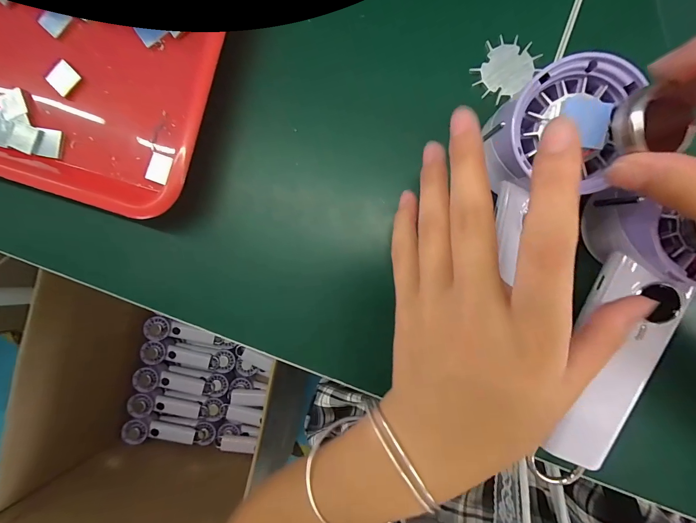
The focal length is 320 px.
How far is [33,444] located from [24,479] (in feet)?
0.184

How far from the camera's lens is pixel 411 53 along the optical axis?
55.7cm

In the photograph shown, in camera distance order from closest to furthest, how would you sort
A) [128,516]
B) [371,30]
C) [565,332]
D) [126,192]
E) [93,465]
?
[565,332], [126,192], [371,30], [93,465], [128,516]

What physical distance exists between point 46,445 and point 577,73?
871 mm

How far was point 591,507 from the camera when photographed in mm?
319

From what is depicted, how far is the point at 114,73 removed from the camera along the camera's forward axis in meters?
0.237

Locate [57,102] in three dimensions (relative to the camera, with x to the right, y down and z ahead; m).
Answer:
(-0.214, -0.117, 0.237)

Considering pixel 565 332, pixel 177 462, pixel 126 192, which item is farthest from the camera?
pixel 177 462

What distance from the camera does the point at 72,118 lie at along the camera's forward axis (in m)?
0.237

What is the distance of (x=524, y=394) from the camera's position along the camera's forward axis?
12.6cm

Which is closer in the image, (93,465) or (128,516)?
(93,465)

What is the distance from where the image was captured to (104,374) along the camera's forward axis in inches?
28.61

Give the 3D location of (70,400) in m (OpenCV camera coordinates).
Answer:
(-0.536, 0.268, 0.620)

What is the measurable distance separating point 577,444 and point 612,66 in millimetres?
197

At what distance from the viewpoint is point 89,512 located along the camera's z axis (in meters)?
0.598

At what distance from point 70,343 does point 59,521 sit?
0.300 m

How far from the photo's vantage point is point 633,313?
5.64 inches

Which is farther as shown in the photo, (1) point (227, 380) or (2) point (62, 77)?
(1) point (227, 380)

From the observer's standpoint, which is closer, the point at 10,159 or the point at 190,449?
the point at 10,159

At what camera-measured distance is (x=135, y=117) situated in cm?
23.4

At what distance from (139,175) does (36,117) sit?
0.305 ft

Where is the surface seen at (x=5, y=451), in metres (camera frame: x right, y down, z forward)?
(-0.511, 0.283, 0.479)

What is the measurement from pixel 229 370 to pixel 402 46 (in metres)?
0.806
